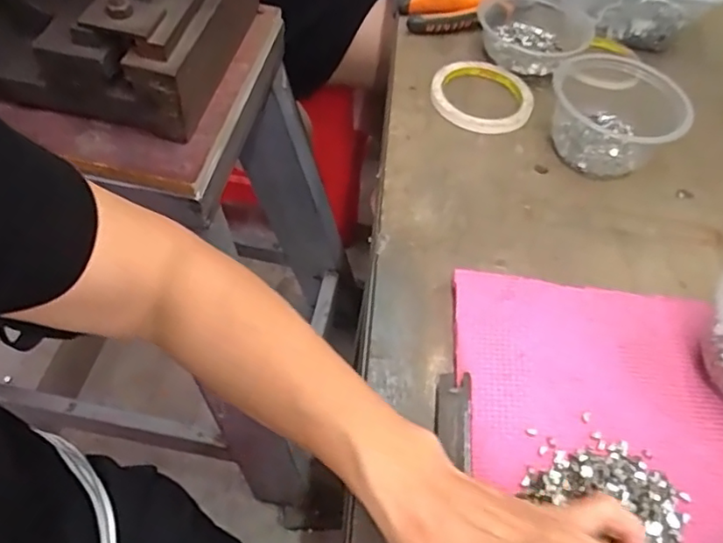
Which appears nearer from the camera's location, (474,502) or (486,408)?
(474,502)

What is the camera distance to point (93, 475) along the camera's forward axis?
0.460 metres

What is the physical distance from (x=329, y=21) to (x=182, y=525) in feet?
2.483

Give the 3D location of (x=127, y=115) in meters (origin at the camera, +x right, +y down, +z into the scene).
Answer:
(-0.213, -0.142, 0.536)

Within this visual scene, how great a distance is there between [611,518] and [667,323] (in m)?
0.187

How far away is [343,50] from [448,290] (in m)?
0.630

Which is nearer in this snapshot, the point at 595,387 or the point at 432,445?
the point at 432,445

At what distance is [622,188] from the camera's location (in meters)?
0.518

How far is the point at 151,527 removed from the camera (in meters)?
0.455

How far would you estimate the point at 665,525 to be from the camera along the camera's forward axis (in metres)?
0.332

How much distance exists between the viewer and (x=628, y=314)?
42.6 centimetres

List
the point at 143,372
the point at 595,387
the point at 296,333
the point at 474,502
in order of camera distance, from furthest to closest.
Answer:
the point at 143,372 > the point at 595,387 > the point at 296,333 > the point at 474,502

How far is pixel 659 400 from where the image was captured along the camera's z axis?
387 mm

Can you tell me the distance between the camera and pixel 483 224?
0.478 meters

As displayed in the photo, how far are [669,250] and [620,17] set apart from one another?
0.310 m

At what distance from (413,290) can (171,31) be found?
30.3 cm

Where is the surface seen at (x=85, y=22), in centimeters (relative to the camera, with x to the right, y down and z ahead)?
(-22.8, -20.6, 48.7)

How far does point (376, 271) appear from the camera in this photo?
445mm

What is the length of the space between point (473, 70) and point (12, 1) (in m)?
0.432

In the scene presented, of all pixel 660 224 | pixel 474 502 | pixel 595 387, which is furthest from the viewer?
pixel 660 224

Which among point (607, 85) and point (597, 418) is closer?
point (597, 418)

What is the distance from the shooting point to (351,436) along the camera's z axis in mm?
293

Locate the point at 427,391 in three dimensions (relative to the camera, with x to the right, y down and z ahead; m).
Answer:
(0.044, 0.080, 0.390)
